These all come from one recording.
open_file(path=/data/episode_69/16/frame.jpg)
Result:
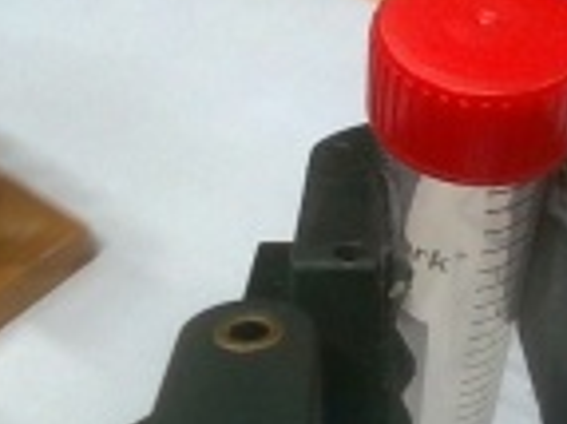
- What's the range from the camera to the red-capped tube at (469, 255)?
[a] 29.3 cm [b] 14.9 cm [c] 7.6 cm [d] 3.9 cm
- [c]
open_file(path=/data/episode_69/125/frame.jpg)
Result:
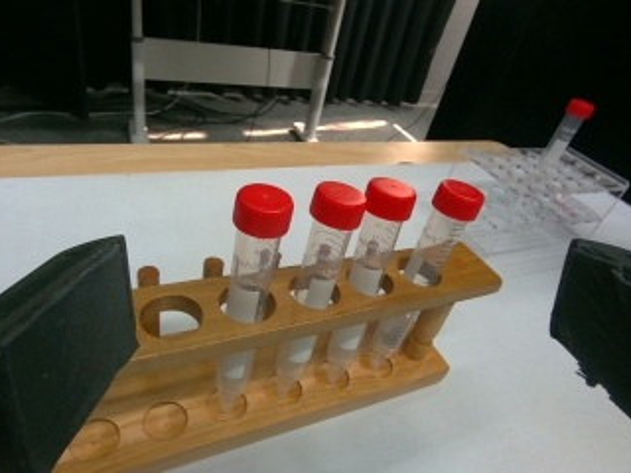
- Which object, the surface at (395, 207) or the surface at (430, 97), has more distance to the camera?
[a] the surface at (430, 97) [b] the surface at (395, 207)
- [a]
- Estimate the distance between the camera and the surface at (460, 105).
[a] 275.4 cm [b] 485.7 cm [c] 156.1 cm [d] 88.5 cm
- [c]
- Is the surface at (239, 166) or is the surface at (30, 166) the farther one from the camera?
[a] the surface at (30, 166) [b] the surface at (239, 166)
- [b]
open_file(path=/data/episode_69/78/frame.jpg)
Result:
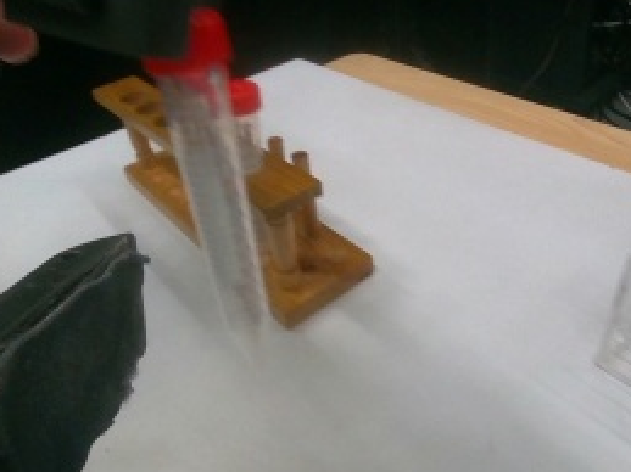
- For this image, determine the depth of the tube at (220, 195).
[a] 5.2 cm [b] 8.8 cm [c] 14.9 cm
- [c]
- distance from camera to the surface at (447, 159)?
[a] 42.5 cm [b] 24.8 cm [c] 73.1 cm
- [a]
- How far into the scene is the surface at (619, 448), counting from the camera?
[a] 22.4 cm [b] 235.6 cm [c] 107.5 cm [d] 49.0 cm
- [a]
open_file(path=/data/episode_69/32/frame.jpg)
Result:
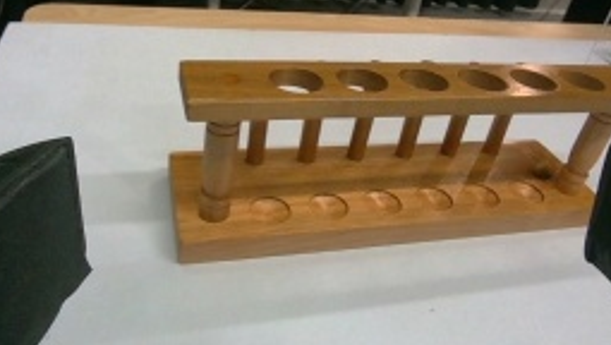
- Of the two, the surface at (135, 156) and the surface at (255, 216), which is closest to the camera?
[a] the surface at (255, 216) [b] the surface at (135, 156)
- [a]
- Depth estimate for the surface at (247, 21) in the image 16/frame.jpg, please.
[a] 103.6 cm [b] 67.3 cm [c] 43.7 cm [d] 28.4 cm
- [c]
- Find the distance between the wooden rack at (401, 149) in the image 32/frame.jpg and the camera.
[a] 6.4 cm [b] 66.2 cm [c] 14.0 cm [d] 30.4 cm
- [d]
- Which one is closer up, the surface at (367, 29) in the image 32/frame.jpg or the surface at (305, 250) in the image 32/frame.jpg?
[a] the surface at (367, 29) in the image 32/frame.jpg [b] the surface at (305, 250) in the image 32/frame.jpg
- [b]
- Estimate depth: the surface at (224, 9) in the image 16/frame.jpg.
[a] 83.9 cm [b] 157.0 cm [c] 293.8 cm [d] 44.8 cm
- [d]
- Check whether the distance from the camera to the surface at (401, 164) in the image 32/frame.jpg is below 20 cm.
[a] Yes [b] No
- [b]
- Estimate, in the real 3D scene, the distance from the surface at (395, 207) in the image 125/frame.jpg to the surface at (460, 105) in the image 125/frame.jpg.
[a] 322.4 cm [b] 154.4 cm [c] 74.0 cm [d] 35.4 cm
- [b]
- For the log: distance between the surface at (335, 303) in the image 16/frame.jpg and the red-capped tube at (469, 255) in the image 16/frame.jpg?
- 1.4 cm
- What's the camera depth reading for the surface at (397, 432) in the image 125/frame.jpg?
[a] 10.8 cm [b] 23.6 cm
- [b]
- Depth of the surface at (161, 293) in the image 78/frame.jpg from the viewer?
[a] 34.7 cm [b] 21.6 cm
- [a]
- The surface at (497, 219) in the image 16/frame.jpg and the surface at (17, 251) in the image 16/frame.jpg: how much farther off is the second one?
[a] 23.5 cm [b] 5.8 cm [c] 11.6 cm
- [a]
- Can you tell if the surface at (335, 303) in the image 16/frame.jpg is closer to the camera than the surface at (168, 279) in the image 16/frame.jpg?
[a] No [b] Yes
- [b]
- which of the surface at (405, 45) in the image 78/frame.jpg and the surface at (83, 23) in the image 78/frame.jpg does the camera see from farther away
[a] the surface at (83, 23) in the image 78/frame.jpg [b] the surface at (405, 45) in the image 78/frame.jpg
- [b]
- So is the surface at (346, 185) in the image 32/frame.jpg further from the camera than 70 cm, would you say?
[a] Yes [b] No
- [b]
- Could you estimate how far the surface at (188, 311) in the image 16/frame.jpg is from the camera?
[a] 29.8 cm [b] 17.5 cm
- [a]
